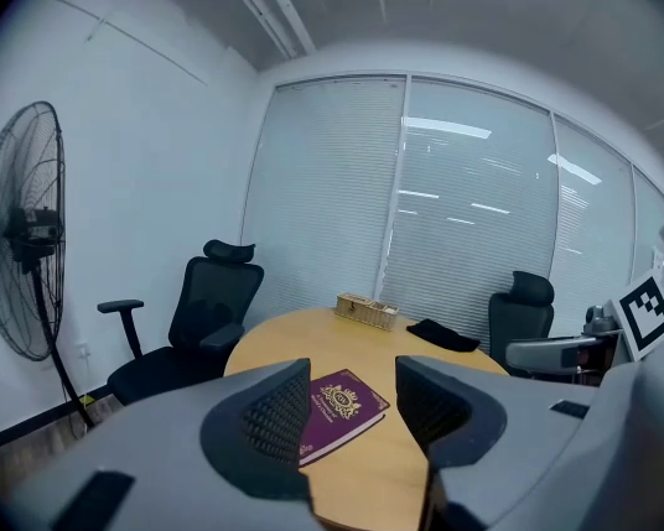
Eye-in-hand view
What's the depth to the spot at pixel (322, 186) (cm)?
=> approx. 112.6 centimetres
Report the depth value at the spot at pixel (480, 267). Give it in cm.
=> approx. 85.9 centimetres
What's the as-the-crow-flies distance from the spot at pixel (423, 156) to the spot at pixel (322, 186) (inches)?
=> approx. 24.7 inches
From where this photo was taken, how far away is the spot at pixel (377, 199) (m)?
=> approx. 1.029 metres
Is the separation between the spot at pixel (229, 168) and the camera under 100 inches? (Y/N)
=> Y
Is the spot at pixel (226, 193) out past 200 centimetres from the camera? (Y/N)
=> N
